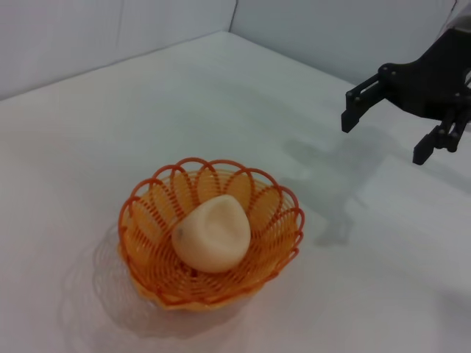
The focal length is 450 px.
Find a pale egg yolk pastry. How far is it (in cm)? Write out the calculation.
Location: (211, 234)
Edge pixels: (183, 261), (245, 214)
Size in pixels = sqrt((245 - 183)**2 + (261 - 214)**2) = 78 px
Actual size ~ 6.3 cm
Distance from the camera = focal length * actual size / size in pixels = 450 * 6.3 / 78 = 36.3 cm
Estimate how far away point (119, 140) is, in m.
0.48
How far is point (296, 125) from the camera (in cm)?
63.3
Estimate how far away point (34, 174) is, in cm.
39.9
